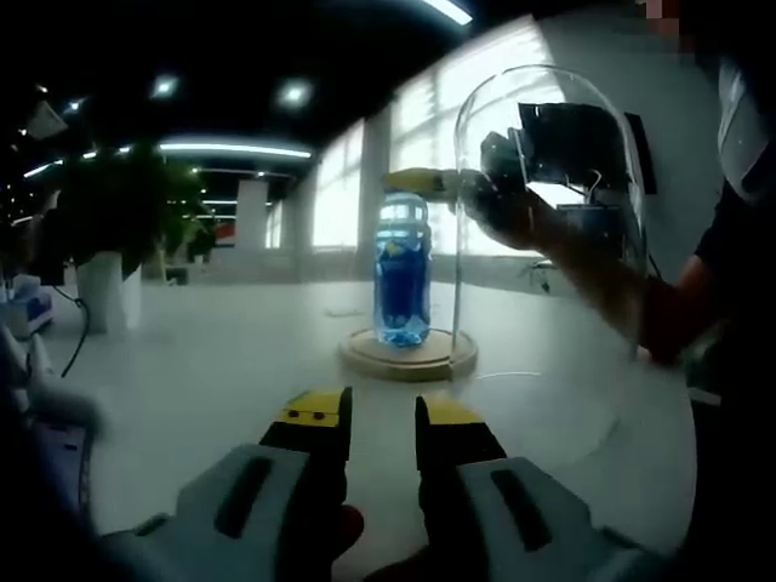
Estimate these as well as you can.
The real-world width of the blue Mizone bottle near [403, 261] is close to 6.5 cm.
The blue Mizone bottle near [403, 261] sits 29.1 cm from the camera.
The estimated length of the blue Mizone bottle near [403, 261] is 18.3 cm.
